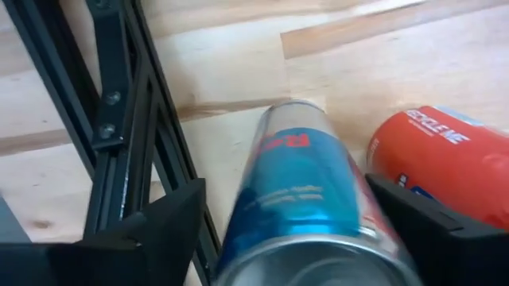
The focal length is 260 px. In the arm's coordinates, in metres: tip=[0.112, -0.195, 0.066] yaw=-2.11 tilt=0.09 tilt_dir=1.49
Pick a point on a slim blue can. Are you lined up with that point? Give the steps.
Slim blue can: pixel (306, 198)
Where the gripper would land: (279, 127)
Error right in the image ≈ 0.006 m
Error up in the image ≈ 0.021 m (measured parallel to the ground, though from here the point appears below the landing spot)
Image right, in the arm's axes = (cos(yaw), sin(yaw)) = (cos(-2.11), sin(-2.11)) = (-0.513, -0.858)
Image up, in the arm's axes = (-sin(yaw), cos(yaw)) = (0.858, -0.513)
Move = error right · image right + error up · image up = 0.006 · (-0.513, -0.858) + 0.021 · (0.858, -0.513) = (0.015, -0.016) m
Target = tip + move = (0.112, -0.195) + (0.015, -0.016) = (0.127, -0.211) m
Distance to move = √(0.015² + (-0.016)²) = 0.022 m
Lined up (within 0.02 m)? 0.022 ≥ 0.02, so no
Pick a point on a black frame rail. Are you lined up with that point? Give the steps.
Black frame rail: pixel (119, 119)
Where the gripper would land: (279, 127)
Error right in the image ≈ -0.086 m
Error up in the image ≈ 0.021 m
Image right, in the arm's axes = (cos(yaw), sin(yaw)) = (cos(-2.11), sin(-2.11)) = (-0.513, -0.858)
Image up, in the arm's axes = (-sin(yaw), cos(yaw)) = (0.858, -0.513)
Move = error right · image right + error up · image up = -0.086 · (-0.513, -0.858) + 0.021 · (0.858, -0.513) = (0.062, 0.063) m
Target = tip + move = (0.112, -0.195) + (0.062, 0.063) = (0.174, -0.132) m
Distance to move = √(0.062² + 0.063²) = 0.088 m
Lined up (within 0.02 m)? 0.088 ≥ 0.02, so no
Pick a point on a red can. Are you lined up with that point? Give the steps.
Red can: pixel (445, 159)
Where the gripper would land: (279, 127)
Error right in the image ≈ 0.067 m
Error up in the image ≈ 0.015 m (measured parallel to the ground, though from here the point appears below the landing spot)
Image right, in the arm's axes = (cos(yaw), sin(yaw)) = (cos(-2.11), sin(-2.11)) = (-0.513, -0.858)
Image up, in the arm's axes = (-sin(yaw), cos(yaw)) = (0.858, -0.513)
Move = error right · image right + error up · image up = 0.067 · (-0.513, -0.858) + 0.015 · (0.858, -0.513) = (-0.022, -0.065) m
Target = tip + move = (0.112, -0.195) + (-0.022, -0.065) = (0.090, -0.260) m
Distance to move = √((-0.022)² + (-0.065)²) = 0.069 m
Lined up (within 0.02 m)? 0.069 ≥ 0.02, so no
